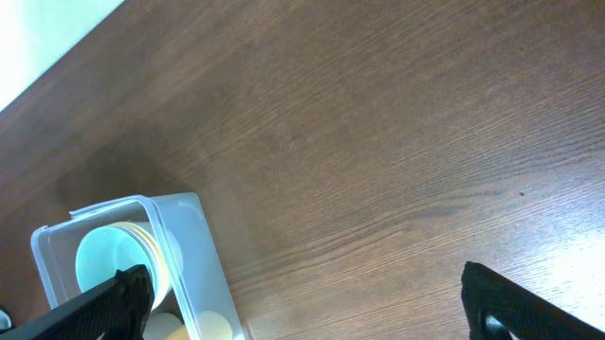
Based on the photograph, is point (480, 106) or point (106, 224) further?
point (106, 224)

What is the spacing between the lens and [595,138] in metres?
0.277

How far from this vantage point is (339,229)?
1.157ft

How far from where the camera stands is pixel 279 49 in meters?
0.354

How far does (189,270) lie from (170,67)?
0.257m

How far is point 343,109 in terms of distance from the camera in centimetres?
33.9

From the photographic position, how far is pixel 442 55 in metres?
0.306

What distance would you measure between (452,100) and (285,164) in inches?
7.47

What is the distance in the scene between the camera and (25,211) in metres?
0.504

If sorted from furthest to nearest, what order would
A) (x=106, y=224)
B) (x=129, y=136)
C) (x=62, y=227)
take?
(x=129, y=136)
(x=106, y=224)
(x=62, y=227)

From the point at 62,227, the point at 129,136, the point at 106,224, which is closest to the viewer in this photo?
the point at 62,227

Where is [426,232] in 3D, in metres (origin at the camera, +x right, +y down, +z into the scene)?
(0.131, 0.066, 0.326)

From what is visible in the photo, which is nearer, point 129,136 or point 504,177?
point 504,177

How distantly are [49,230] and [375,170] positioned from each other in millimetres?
384

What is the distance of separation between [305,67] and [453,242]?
0.810 feet

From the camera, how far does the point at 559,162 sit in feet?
0.940

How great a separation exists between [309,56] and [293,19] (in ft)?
0.152

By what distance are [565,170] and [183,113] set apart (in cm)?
42.2

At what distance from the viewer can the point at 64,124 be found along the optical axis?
46.1 cm

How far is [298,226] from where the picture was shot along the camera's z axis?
36.7cm

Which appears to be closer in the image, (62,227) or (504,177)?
(504,177)

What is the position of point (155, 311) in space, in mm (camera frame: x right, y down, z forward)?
(-214, 205, 441)

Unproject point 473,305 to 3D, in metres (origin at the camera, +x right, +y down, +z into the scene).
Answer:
(0.050, 0.039, 0.089)
